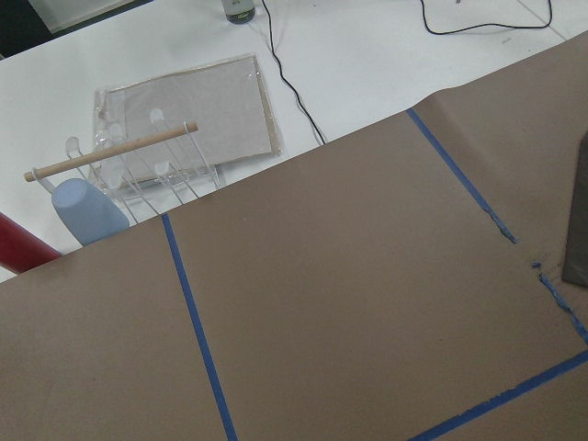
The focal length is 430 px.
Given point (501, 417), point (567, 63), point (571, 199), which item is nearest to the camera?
point (501, 417)

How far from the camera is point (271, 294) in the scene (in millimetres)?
546

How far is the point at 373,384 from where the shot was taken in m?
0.478

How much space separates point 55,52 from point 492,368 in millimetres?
1102

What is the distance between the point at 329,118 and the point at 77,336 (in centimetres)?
54.7

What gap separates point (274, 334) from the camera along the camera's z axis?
1.707 feet

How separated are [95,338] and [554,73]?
76.5 cm

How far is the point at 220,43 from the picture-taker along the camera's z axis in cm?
94.0

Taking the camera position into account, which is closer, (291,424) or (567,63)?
(291,424)

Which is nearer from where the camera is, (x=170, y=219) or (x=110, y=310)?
(x=110, y=310)

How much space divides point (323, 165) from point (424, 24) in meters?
0.480

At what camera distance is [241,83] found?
86.5 centimetres

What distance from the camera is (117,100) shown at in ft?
2.928

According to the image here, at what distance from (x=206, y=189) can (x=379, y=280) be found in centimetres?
35.5

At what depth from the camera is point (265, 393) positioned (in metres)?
0.490

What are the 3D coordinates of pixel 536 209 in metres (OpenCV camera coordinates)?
(0.312, -0.018, 0.551)

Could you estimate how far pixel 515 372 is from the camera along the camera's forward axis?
46.3cm

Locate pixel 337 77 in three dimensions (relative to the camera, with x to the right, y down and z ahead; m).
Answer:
(0.086, -0.290, 0.851)

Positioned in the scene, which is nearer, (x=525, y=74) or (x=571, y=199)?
(x=571, y=199)

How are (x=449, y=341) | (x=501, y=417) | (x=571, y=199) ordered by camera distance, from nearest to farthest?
(x=501, y=417) < (x=449, y=341) < (x=571, y=199)

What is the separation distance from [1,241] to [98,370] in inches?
9.19

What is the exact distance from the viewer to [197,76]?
89.2cm

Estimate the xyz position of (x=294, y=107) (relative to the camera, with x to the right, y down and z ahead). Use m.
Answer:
(0.000, -0.225, 0.828)
